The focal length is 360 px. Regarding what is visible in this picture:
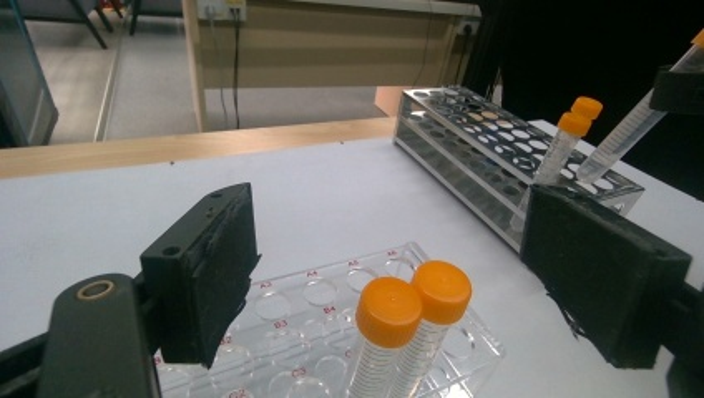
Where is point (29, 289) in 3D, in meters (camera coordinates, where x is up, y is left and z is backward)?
(-0.060, 0.213, -0.236)

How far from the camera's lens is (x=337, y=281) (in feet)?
0.617

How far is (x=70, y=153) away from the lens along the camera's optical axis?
40.2cm

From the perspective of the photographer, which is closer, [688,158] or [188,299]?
[188,299]

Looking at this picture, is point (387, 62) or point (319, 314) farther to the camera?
point (387, 62)

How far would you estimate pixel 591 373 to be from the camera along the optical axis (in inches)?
9.49

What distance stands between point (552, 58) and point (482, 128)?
3.676 feet

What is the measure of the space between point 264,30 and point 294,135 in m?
1.117

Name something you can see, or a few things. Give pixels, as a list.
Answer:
- clear tray [306, 340]

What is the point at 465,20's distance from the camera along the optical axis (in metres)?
1.698

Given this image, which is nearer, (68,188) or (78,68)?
(68,188)

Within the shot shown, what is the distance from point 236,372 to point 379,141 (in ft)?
1.240

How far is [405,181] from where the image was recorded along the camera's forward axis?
408mm

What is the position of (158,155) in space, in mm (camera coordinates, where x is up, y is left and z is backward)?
(52, 226, -421)

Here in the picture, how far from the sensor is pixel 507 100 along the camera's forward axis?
4.893 feet

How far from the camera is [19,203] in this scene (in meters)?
0.299

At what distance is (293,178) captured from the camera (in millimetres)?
385

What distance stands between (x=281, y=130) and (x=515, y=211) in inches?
12.97
